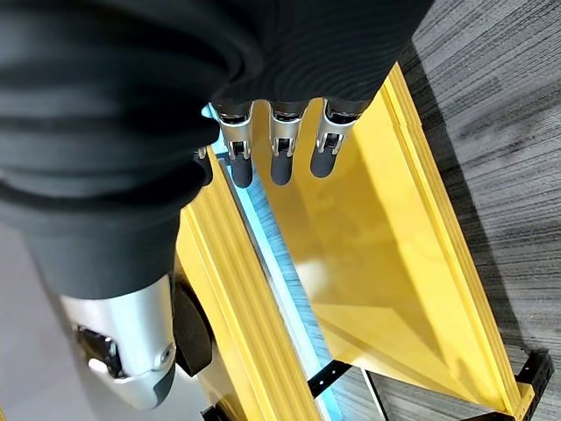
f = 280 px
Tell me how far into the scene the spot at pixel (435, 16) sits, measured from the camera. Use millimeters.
Roughly 470 millimeters.
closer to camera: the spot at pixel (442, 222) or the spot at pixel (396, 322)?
The spot at pixel (442, 222) is closest.
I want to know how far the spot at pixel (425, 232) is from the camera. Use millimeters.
Depth: 403 millimeters.
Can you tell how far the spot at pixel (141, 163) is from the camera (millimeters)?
It's roughly 52 millimeters from the lens.
